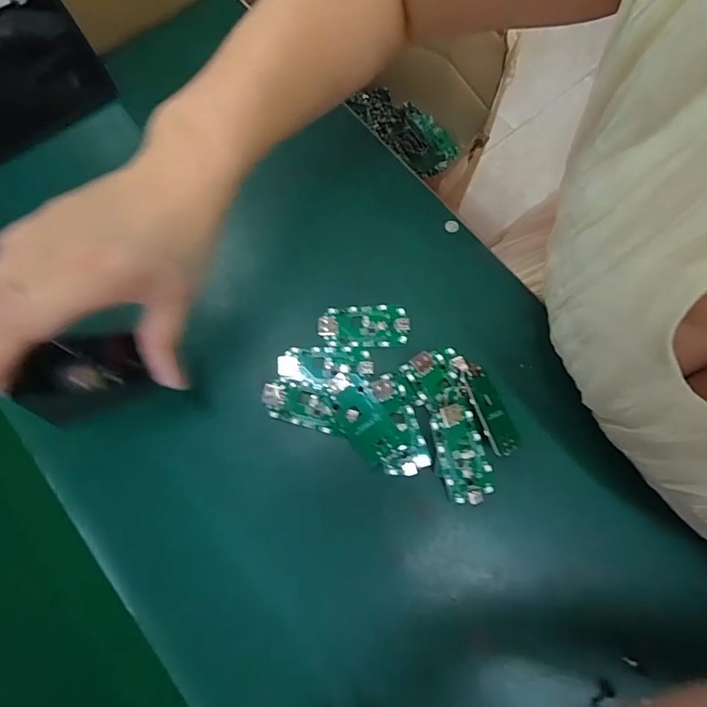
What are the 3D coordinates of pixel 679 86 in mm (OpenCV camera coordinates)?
(117, -95, 158)

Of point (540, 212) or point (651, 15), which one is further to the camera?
point (540, 212)

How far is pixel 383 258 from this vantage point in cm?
35.0

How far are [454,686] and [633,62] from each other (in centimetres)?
34.5

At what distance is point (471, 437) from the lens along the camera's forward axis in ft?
0.97

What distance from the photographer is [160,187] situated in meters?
0.21

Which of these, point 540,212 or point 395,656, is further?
point 540,212

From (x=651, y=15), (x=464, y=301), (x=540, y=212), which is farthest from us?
(x=540, y=212)

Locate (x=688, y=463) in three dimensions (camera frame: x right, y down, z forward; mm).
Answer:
(146, 48, 193)

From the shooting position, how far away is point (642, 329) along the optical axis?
0.609ft

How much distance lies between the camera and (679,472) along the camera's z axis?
20.1 cm

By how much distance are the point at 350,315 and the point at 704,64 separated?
8.80 inches

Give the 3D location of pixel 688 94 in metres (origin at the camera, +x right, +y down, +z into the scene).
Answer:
(0.118, -0.091, 0.157)

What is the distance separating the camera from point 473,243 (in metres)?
0.34

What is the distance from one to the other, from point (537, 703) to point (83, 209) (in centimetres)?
36.9

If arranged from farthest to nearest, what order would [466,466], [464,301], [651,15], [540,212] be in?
[540,212] → [464,301] → [466,466] → [651,15]

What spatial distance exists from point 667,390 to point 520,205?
1.15 meters

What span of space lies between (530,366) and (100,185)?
0.940ft

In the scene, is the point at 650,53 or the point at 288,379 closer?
the point at 650,53

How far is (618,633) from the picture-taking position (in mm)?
291

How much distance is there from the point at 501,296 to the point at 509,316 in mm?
17

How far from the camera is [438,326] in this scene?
1.070 ft

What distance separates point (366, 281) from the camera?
345 mm
